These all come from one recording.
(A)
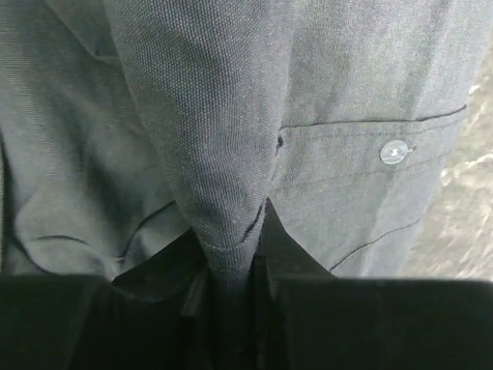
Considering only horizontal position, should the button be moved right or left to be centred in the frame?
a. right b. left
b.
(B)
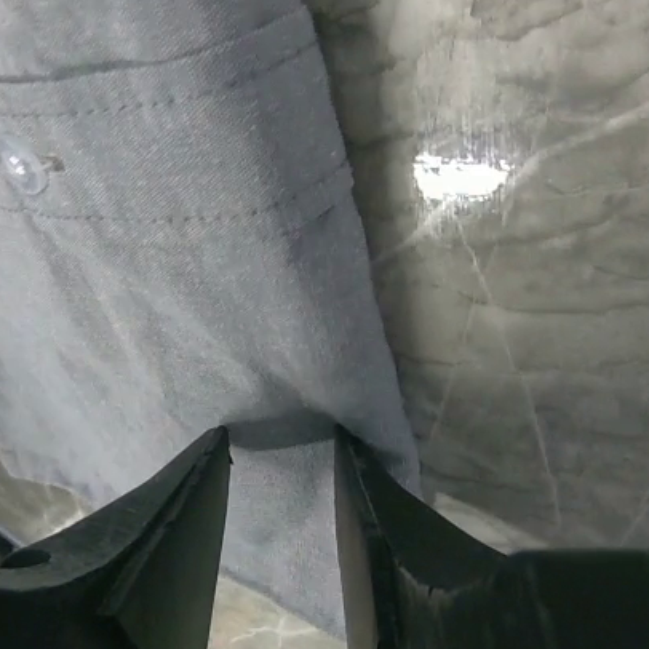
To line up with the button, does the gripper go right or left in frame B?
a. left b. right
a.
